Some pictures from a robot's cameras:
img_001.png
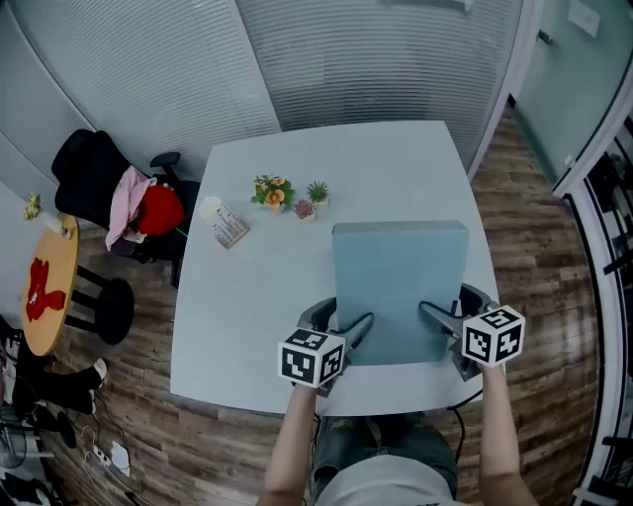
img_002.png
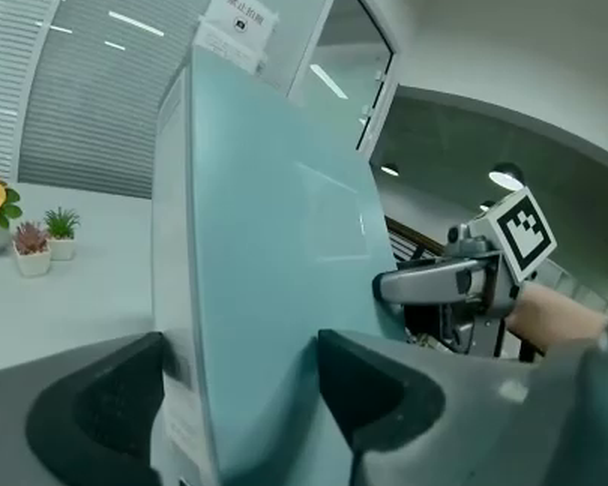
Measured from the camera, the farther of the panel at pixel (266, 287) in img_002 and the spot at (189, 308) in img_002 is the panel at pixel (266, 287) in img_002.
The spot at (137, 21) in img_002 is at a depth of 41.8 centimeters.
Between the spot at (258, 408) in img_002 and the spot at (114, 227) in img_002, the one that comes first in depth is the spot at (258, 408) in img_002.
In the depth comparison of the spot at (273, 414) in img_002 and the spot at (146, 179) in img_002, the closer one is the spot at (273, 414) in img_002.
